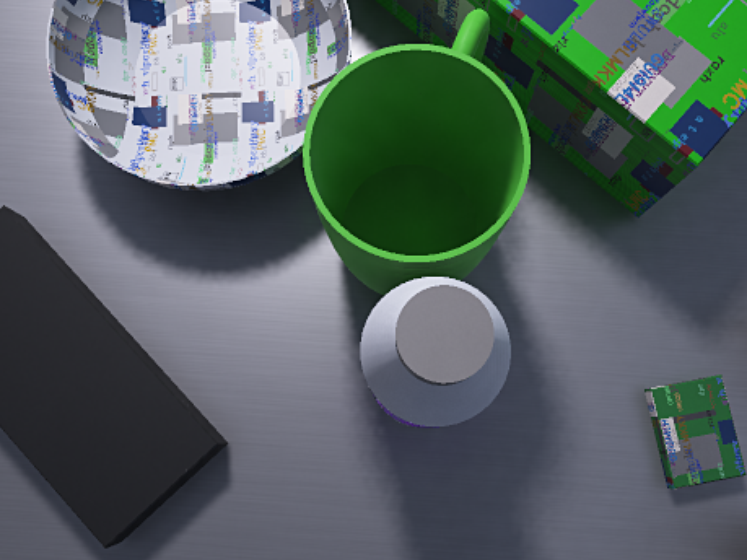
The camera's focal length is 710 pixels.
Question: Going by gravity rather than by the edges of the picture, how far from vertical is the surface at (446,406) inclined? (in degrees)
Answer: 26

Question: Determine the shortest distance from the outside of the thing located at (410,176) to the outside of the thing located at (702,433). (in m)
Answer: 0.11

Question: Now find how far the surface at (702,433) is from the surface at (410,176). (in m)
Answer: 0.20

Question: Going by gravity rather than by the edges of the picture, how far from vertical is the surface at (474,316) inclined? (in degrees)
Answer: 90

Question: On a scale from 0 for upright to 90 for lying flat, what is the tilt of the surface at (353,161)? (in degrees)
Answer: 5

